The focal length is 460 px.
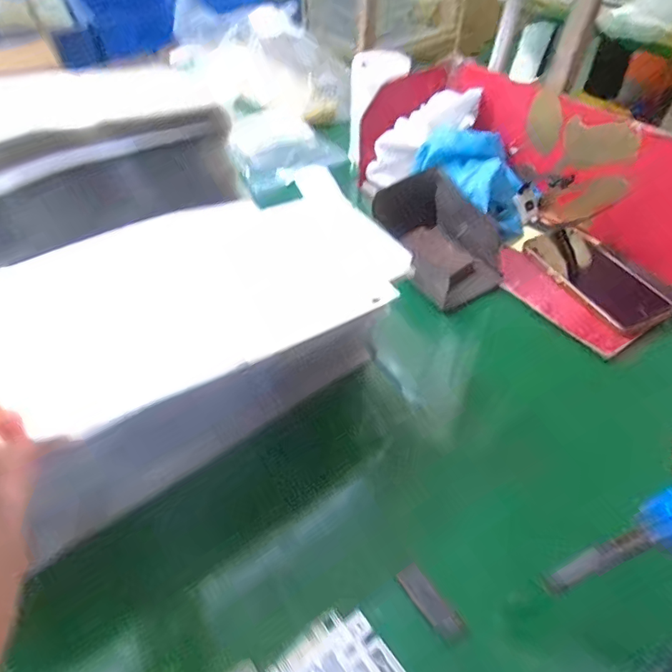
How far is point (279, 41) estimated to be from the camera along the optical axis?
33.88 inches

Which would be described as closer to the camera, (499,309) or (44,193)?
(44,193)

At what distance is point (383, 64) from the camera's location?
2.249ft

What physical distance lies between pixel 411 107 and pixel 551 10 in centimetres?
19.6

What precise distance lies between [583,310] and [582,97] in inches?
10.44

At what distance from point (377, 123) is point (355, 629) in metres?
0.599

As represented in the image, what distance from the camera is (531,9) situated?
1.812ft

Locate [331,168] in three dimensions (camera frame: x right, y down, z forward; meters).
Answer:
(-0.007, -0.272, 0.752)

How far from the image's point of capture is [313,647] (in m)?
0.310

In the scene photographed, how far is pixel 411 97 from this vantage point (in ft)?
2.157

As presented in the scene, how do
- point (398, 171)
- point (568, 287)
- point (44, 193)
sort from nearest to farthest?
point (44, 193), point (568, 287), point (398, 171)

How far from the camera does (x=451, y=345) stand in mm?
541

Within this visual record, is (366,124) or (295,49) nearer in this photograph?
(366,124)

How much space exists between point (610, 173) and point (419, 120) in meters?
0.250

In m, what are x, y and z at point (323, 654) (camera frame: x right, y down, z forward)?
(-0.009, 0.212, 0.307)

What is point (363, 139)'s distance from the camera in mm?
652

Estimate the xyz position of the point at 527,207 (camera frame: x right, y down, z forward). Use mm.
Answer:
(261, -176, 629)

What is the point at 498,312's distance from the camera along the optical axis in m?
0.538

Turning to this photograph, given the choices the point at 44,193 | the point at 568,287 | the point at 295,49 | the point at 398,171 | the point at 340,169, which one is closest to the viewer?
the point at 44,193

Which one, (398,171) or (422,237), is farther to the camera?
(398,171)

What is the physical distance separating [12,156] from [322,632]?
1.299 ft

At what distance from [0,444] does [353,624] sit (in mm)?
252

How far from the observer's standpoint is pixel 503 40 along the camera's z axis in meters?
0.604
